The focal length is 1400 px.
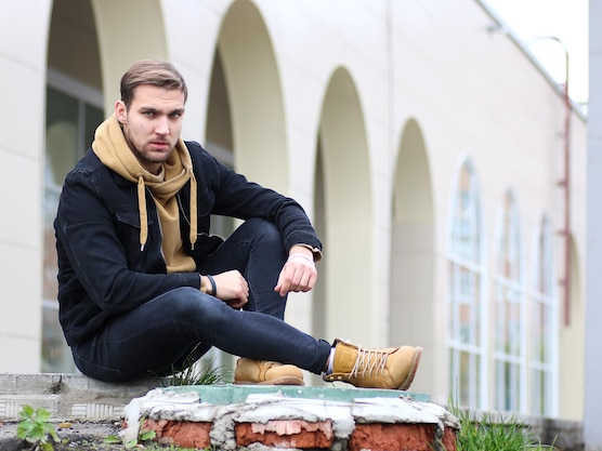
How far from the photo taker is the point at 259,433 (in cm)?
418

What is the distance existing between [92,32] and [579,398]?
20.3m

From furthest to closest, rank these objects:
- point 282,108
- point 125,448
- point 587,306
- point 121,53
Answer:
point 282,108 > point 121,53 > point 587,306 > point 125,448

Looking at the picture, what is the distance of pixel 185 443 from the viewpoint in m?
4.31

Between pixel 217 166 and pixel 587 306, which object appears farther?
pixel 587 306

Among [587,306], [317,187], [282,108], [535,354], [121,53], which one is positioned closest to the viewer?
[587,306]

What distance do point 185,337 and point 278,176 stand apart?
9.19 m

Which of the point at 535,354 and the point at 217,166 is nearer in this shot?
the point at 217,166

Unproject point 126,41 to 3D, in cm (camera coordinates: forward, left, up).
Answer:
(1136, 142, 149)

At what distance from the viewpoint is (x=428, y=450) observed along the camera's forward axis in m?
4.37

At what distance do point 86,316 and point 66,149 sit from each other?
9.85 m

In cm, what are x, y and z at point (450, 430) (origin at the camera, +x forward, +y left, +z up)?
(452, -48, -66)

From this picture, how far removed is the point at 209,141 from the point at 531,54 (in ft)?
34.3

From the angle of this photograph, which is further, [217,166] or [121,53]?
[121,53]

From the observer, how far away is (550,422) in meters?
11.3

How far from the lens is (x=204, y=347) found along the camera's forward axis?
16.6 ft

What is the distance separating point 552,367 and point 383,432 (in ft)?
85.4

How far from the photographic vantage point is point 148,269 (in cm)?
491

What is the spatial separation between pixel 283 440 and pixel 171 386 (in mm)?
610

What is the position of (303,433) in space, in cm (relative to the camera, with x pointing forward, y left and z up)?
(416, -1, -62)

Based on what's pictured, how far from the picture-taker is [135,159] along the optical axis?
479 centimetres

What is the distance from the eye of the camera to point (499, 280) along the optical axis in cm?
2507

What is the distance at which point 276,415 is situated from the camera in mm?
4171
